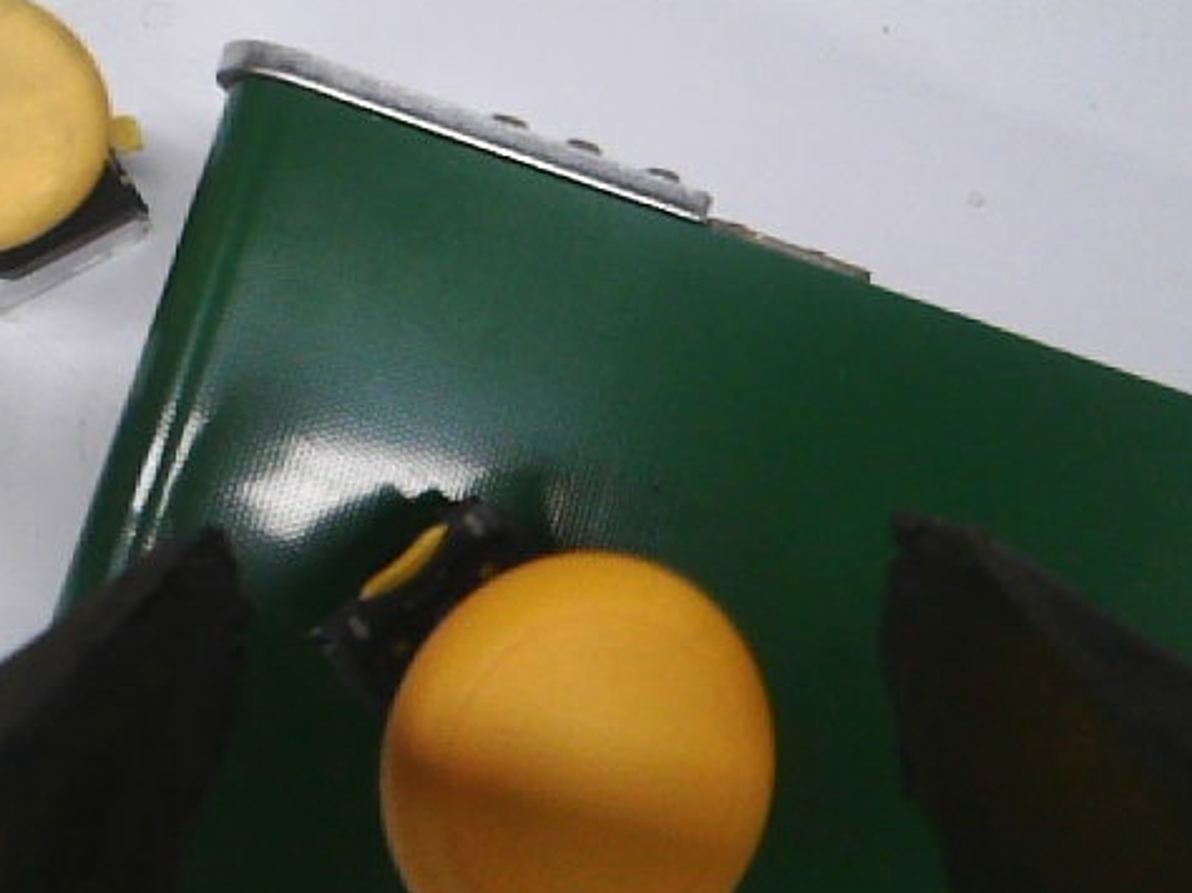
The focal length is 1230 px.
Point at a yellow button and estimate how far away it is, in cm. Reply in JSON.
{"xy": [577, 768], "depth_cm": 13.1}
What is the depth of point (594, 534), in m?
0.197
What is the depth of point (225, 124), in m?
0.194
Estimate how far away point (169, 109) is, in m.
0.251
